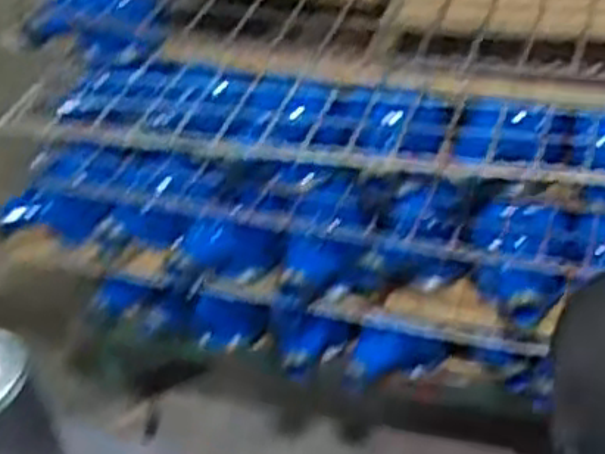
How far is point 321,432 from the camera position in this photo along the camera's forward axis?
103.5 centimetres

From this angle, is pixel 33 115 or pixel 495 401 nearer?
pixel 33 115

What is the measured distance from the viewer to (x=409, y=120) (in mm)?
763

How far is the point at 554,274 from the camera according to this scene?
72.9 cm

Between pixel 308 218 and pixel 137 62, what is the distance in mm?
199

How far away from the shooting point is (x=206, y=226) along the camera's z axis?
838 millimetres

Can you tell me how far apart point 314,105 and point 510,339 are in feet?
0.844

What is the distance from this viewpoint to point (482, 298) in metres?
0.844

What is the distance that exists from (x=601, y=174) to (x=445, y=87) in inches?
5.93

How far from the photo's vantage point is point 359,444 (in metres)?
1.003

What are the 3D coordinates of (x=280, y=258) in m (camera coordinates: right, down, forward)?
(-0.018, 0.027, 0.842)

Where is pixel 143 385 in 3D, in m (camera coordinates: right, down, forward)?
(-0.177, 0.177, 1.128)

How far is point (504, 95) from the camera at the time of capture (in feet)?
2.436

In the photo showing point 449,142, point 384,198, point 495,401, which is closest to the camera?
point 449,142

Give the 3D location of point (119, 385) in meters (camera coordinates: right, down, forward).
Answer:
(-0.204, 0.177, 1.133)

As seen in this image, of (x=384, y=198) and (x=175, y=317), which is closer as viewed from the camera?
(x=384, y=198)

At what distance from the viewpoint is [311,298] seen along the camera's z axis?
83.0 cm

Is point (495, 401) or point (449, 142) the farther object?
point (495, 401)

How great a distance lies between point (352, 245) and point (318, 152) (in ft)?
0.369

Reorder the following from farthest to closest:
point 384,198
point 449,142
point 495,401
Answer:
1. point 495,401
2. point 384,198
3. point 449,142

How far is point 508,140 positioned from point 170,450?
1.125ft

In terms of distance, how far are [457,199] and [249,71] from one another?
208 mm

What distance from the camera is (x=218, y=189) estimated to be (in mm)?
852
